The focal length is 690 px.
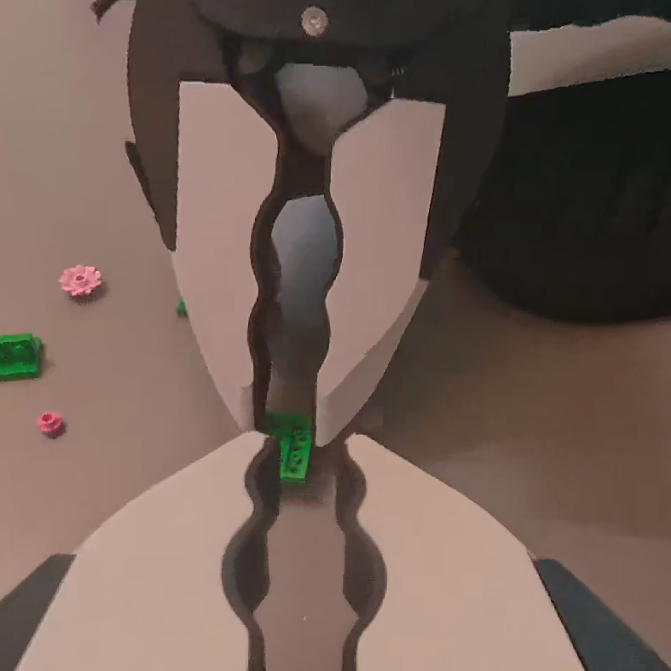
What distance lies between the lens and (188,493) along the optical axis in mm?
103

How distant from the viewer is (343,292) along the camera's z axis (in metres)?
0.19

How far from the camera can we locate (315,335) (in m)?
0.25

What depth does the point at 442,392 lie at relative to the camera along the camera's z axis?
23.5 centimetres

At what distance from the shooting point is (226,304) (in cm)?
19.3

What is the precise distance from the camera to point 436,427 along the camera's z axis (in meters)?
0.22

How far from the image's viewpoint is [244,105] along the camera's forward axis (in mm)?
189

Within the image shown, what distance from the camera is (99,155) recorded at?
32.6cm
